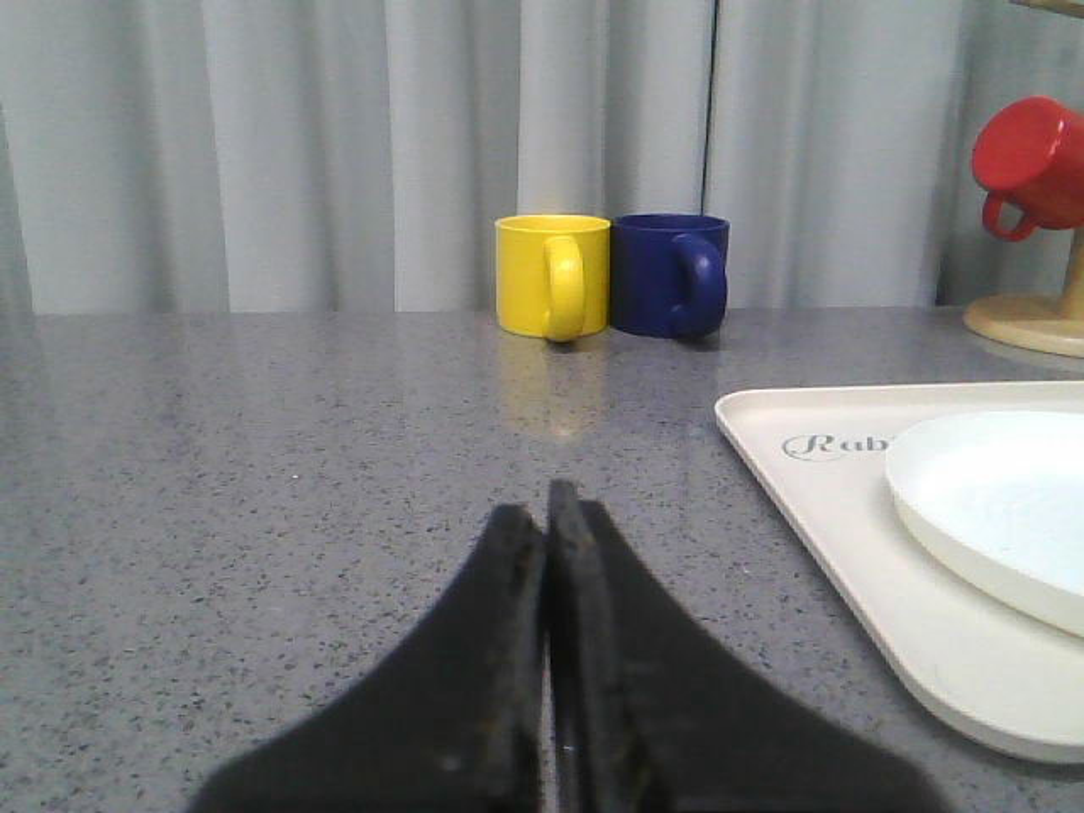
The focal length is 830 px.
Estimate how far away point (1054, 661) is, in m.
0.260
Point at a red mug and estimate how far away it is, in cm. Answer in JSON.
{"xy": [1028, 148], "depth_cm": 54.2}
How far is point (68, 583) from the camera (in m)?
0.302
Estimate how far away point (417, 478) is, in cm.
38.3
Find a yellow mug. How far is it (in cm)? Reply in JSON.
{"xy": [551, 254], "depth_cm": 57.6}
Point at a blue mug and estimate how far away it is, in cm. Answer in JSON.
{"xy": [668, 258], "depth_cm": 59.0}
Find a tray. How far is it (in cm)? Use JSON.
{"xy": [1000, 673], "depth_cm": 25.5}
